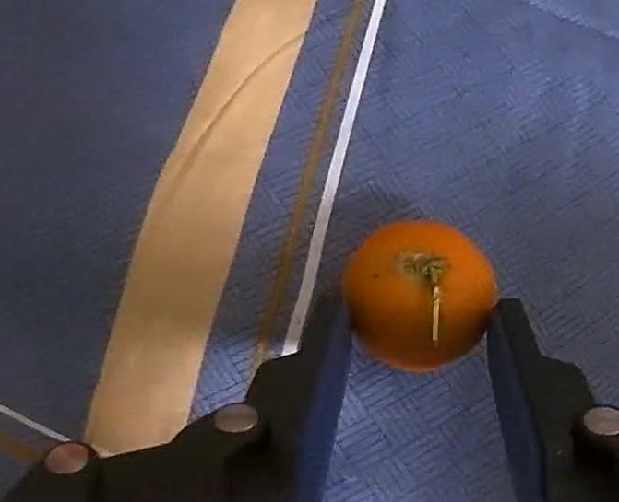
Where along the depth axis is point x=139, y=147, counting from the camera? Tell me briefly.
154 mm from the camera.

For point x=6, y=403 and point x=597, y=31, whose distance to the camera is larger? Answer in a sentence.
It would be point x=597, y=31.

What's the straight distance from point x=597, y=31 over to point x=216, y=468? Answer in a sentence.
That's roughly 185 mm.

